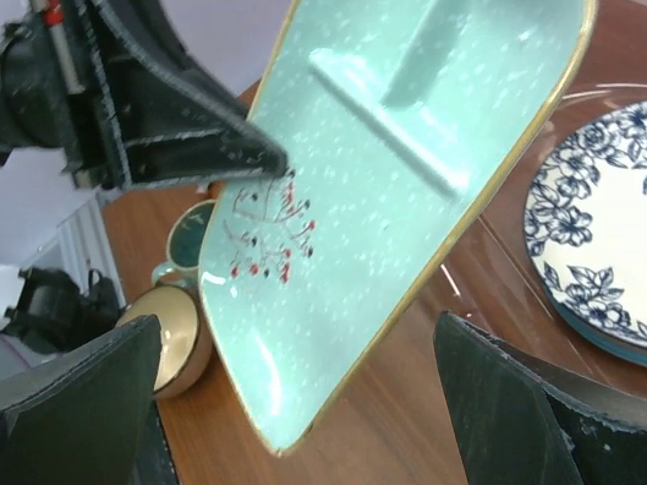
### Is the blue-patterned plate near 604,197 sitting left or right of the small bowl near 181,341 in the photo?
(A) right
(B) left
A

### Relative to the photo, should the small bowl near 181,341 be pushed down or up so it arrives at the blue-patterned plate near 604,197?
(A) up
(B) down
A

